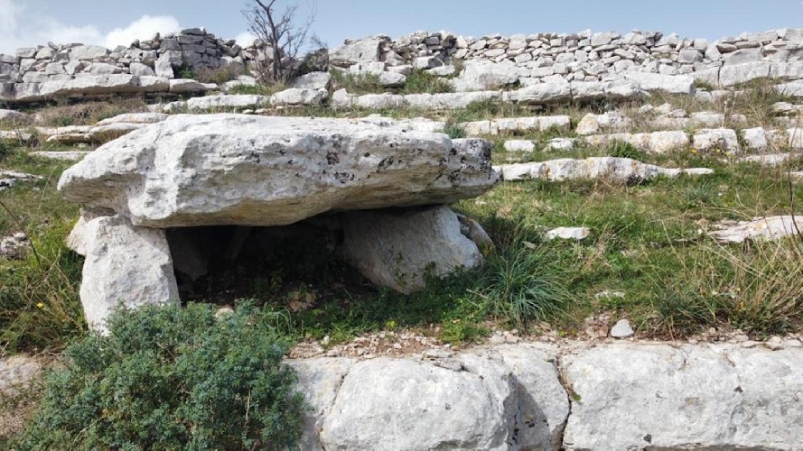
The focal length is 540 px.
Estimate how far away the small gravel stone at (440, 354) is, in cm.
372.6
